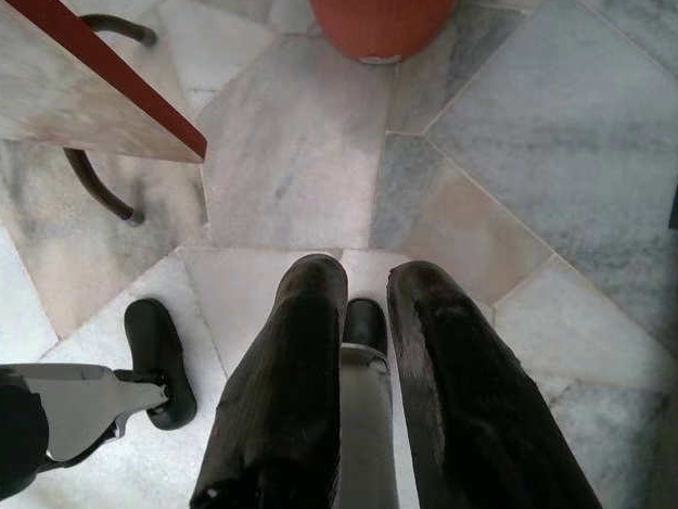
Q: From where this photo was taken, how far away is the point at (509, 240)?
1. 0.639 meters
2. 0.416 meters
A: 1
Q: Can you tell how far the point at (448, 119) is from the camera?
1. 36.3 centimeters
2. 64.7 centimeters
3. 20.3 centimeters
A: 2
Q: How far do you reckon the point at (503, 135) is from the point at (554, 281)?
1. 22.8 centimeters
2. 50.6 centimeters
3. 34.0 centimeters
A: 1
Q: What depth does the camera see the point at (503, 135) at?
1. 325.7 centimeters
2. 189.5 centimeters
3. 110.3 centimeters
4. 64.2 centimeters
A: 4
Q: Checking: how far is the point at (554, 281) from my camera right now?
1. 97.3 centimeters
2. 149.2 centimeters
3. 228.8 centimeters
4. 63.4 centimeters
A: 4
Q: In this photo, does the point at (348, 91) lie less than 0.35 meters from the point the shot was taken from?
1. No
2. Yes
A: 1
